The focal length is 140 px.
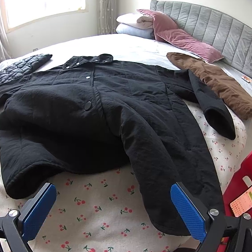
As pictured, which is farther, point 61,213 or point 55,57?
point 55,57

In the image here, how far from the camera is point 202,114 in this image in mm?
398

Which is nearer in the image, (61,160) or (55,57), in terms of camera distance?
(61,160)

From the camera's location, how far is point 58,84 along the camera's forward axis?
429 mm

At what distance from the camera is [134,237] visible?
0.153 meters

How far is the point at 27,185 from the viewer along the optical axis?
0.169 meters

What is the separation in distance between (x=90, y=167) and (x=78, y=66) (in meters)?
0.464

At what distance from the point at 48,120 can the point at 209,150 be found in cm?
37.0

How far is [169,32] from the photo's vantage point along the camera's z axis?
1232 millimetres

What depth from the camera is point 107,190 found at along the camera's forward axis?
0.211 metres

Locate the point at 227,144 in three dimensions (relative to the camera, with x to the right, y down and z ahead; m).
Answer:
(0.297, 0.040, 0.316)

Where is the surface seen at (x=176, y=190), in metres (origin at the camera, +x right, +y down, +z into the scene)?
(0.042, 0.050, 0.096)

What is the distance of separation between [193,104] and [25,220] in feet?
1.610

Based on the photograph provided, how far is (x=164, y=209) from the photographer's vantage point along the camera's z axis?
12.6 centimetres

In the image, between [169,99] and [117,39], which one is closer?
[169,99]

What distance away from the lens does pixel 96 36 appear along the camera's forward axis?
132.6 cm

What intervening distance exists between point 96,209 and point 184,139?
8.61 inches
